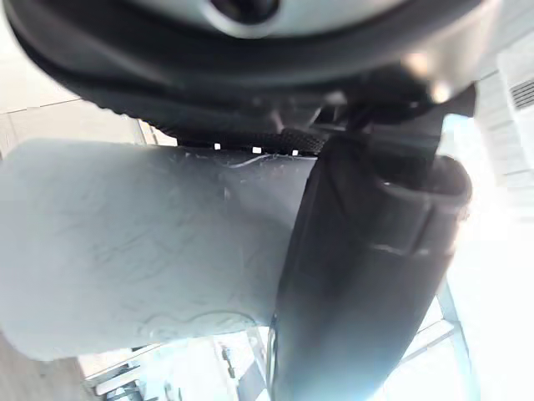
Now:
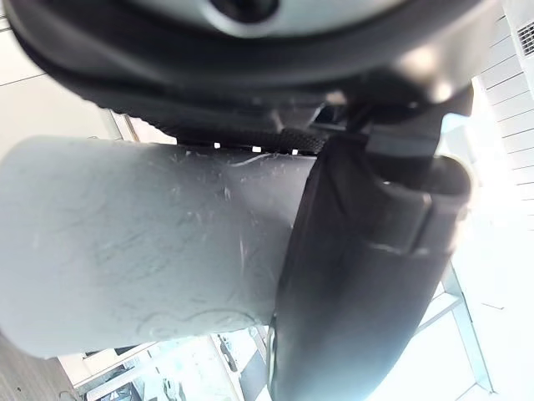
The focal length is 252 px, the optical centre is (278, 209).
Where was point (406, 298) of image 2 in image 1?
on the gripper
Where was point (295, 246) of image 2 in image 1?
on the gripper
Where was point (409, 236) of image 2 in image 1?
on the gripper
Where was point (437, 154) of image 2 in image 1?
on the gripper
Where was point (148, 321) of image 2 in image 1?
moved
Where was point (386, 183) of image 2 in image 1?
on the gripper
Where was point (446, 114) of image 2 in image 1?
on the gripper
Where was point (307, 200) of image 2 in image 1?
on the gripper
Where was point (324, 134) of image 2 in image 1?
on the gripper
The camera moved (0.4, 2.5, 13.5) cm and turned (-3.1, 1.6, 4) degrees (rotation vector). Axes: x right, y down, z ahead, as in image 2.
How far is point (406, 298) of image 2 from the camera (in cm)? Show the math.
Same point in image 1: it moves with the camera, so can't triangulate
Estimated depth: about 6.4 cm
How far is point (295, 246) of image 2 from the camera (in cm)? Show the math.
Same point in image 1: it moves with the camera, so can't triangulate
Estimated depth: about 7.2 cm
